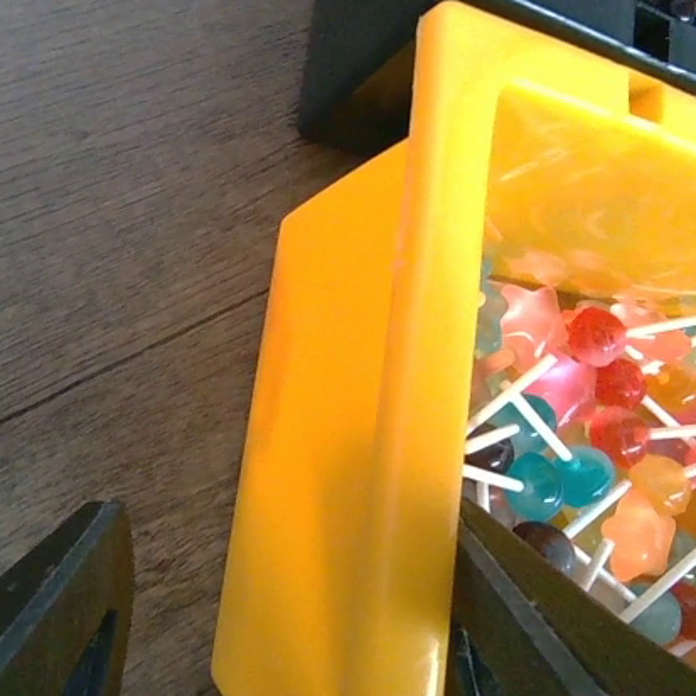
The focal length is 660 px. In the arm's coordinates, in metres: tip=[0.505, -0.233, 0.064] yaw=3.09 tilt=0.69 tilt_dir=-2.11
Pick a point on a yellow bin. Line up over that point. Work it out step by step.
Yellow bin: at (607, 182)
Spot straight below the gripper: (279, 537)
Gap right in the image ~ 0.053 m
Gap up in the image ~ 0.055 m
Image right, in the arm's axes = (cos(yaw), sin(yaw)) = (cos(3.09), sin(3.09)) = (-0.999, 0.052)
Image up, in the arm's axes = (-sin(yaw), cos(yaw)) = (-0.052, -0.999)
Move = gap right * image right + gap up * image up = 0.053 * (-0.999, 0.052) + 0.055 * (-0.052, -0.999) = (-0.056, -0.052) m
New position = tip + move = (0.505, -0.233) + (-0.056, -0.052) = (0.449, -0.285) m
Distance to move = sqrt((-0.056)**2 + (-0.052)**2) = 0.076 m
Lined up already (within 0.02 m)? 0.076 >= 0.02, so no
